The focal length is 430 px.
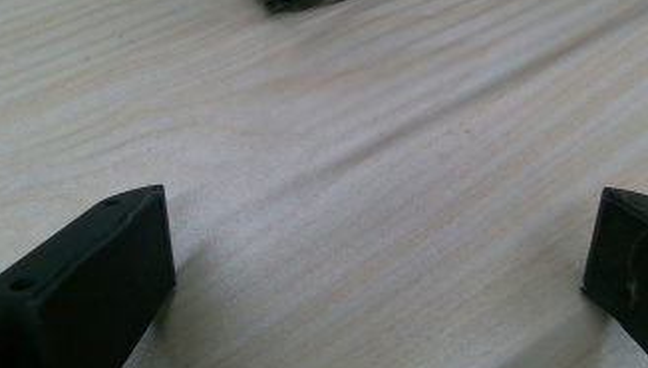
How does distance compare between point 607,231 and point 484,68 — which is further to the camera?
point 484,68

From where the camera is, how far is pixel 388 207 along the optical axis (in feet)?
0.356

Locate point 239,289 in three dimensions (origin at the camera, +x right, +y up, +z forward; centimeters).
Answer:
(-2.0, -2.5, 10.2)

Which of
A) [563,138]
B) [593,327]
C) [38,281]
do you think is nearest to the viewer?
[38,281]

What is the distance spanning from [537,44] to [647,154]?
0.144 ft

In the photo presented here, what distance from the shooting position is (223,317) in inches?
3.93

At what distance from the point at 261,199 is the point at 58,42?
0.088 metres

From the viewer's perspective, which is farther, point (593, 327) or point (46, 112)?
point (46, 112)

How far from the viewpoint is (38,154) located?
121mm

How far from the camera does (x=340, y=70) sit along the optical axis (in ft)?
0.421

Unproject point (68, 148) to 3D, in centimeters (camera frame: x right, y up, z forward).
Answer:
(-7.1, 1.0, 12.1)

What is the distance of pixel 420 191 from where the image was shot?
4.33 inches

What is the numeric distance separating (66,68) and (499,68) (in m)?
0.131

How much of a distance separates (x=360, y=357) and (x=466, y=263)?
0.108 feet

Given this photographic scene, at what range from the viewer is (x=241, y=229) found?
0.356ft

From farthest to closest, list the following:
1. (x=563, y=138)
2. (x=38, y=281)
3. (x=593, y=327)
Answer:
(x=563, y=138) → (x=593, y=327) → (x=38, y=281)

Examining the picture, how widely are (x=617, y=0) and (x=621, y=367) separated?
0.112 metres

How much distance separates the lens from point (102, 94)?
0.129 meters

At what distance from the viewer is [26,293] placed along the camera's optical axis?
0.187ft

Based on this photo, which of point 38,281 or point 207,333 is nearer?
point 38,281

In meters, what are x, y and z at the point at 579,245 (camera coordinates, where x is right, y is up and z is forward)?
(0.062, -0.015, 0.102)

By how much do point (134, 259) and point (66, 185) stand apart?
5.5 centimetres

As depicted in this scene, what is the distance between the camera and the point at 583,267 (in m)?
0.100
